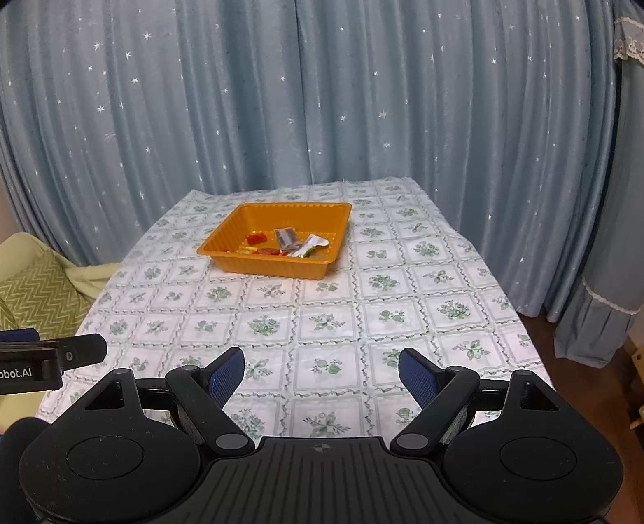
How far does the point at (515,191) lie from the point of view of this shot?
105.3 cm.
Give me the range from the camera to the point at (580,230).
101.6 cm.
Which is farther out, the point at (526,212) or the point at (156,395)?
The point at (526,212).
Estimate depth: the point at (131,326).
49.5 cm.
